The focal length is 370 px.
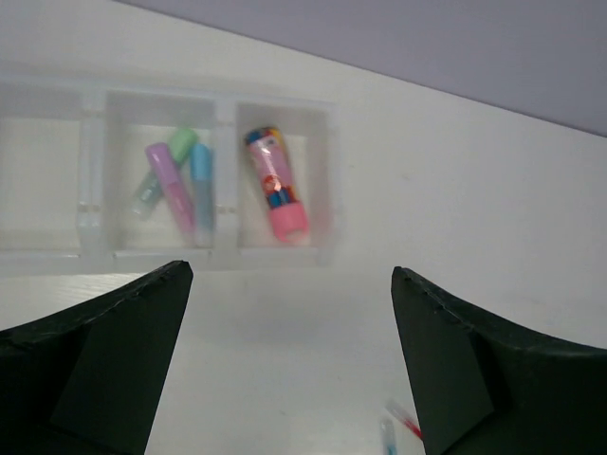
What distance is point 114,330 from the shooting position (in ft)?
0.305

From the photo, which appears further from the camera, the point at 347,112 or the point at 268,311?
the point at 347,112

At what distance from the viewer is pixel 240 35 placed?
474 mm

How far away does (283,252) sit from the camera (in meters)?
0.409

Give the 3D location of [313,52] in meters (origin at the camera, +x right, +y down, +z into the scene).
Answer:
(0.013, -0.239, 0.496)

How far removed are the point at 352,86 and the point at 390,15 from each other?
0.363 feet

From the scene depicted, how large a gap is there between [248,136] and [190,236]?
0.424 ft

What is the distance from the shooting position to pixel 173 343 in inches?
5.36

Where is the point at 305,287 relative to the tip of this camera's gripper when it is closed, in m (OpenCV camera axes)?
(0.009, 0.052, 0.305)

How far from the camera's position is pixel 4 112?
0.379 meters

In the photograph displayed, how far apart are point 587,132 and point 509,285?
32.3cm

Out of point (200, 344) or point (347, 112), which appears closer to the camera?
point (200, 344)

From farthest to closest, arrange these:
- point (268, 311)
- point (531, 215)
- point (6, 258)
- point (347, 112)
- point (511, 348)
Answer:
point (531, 215) > point (347, 112) > point (268, 311) > point (6, 258) > point (511, 348)

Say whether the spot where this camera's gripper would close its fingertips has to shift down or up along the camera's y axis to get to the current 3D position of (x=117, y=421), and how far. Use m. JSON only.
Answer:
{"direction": "down", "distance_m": 0.032}

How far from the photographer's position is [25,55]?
399mm

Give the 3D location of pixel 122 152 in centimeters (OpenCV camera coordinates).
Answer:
(-20.1, -8.8, 41.1)

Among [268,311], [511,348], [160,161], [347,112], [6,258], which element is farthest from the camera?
[347,112]

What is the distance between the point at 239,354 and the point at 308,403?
0.334 feet

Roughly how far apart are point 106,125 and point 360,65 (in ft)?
1.111

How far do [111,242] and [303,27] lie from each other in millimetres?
330

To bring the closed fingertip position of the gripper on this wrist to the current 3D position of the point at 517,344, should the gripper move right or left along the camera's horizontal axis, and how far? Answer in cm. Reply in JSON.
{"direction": "right", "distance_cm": 4.7}

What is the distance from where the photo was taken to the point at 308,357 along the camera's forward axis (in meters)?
0.443

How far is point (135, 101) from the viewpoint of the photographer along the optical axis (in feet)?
1.212

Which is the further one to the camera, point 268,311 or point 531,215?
point 531,215

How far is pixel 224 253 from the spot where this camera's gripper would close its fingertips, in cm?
24.7

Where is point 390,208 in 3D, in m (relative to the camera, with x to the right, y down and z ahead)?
(0.117, -0.031, 0.502)

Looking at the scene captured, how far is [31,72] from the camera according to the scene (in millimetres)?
398
